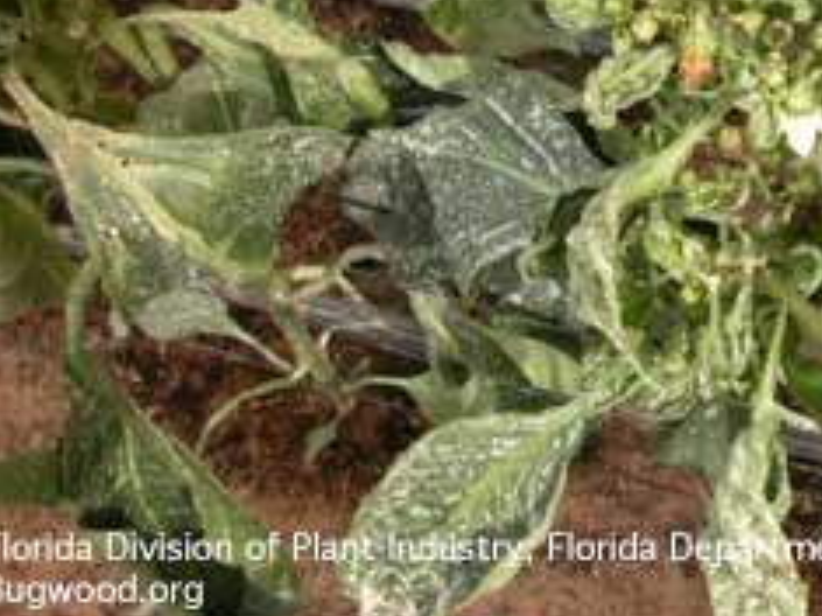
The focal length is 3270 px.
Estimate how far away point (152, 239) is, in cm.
129.3
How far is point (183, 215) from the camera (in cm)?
128.6
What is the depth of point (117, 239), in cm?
129.4
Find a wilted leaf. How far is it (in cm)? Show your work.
Pixel: (180, 197)
Edge pixels: (64, 187), (327, 173)
Span in the image = sqrt((327 - 64)^2 + (187 - 173)^2) = 263 px
Real span: about 10.4 cm
Depth = focal length * real span / span in the image = 3270 * 10.4 / 263 = 129.3 cm
